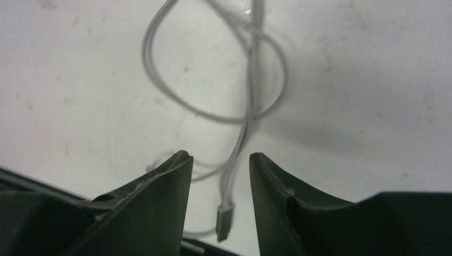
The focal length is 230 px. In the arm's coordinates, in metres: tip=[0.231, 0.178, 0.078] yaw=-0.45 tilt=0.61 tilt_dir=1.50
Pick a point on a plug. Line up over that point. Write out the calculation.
Plug: at (224, 220)
Where the gripper would land: (240, 123)
Error right in the picture: about -0.015 m
Error up in the picture: about -0.112 m
Picture right, in the arm's axes = (cos(yaw), sin(yaw)) = (cos(-0.45), sin(-0.45)) = (0.900, -0.435)
Picture up, in the arm's axes = (-sin(yaw), cos(yaw)) = (0.435, 0.900)
Move = error right * picture right + error up * picture up = -0.015 * (0.900, -0.435) + (-0.112) * (0.435, 0.900) = (-0.062, -0.094) m
Target = tip + move = (0.231, 0.178) + (-0.062, -0.094) = (0.169, 0.084) m
Length of the move = sqrt((-0.062)^2 + (-0.094)^2) = 0.113 m
Already lined up (within 0.02 m)? 0.113 >= 0.02, so no
